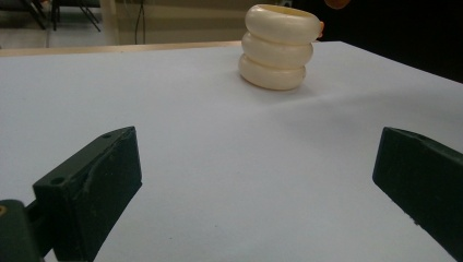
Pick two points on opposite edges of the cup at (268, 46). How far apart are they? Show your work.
Actual span ~ 10.0 cm
Edges: (241, 42), (312, 53)
Span in the image = sqrt((312 - 241)**2 + (53 - 42)**2) = 72 px
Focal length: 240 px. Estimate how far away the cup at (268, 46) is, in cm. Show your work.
Depth = focal length * actual span / span in the image = 240 * 10.0 / 72 = 33.3 cm
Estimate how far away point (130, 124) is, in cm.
23.6
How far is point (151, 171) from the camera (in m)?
0.19
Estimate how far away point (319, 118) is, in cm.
30.0
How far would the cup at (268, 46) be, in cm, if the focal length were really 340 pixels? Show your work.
Depth = focal length * actual span / span in the image = 340 * 10.0 / 72 = 47.2 cm
